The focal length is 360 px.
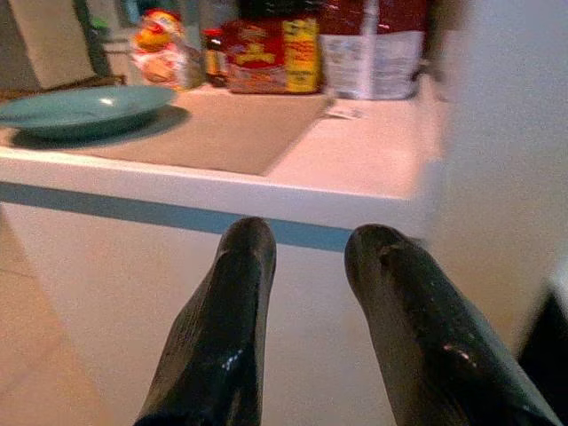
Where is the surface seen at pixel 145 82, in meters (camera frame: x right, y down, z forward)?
(-0.259, -0.236, 0.664)

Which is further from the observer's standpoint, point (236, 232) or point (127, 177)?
point (127, 177)

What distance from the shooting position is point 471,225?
0.252 m

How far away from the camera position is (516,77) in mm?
198

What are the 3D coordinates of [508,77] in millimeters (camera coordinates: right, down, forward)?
(125, -74, 199)

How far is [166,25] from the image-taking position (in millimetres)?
640

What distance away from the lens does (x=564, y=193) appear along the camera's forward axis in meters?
0.220

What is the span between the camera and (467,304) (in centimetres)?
6.5

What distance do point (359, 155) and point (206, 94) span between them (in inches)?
14.95

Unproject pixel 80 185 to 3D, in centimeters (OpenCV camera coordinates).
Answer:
(-20.5, -2.5, 35.9)

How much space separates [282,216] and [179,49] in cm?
49.6

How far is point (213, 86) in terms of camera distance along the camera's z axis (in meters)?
0.686

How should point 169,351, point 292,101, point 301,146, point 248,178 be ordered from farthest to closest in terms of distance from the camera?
point 292,101, point 301,146, point 248,178, point 169,351

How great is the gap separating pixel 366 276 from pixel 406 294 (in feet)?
0.067

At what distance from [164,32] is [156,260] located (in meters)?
0.448

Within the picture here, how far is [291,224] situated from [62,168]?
0.240 m

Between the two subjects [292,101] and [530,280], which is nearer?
[530,280]

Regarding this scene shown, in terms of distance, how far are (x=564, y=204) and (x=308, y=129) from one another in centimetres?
26.9

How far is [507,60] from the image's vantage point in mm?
195

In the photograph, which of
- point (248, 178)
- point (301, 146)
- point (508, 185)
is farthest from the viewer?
point (301, 146)

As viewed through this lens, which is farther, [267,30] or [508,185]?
[267,30]

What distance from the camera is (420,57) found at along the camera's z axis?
50.1cm

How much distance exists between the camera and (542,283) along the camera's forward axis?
0.842 ft
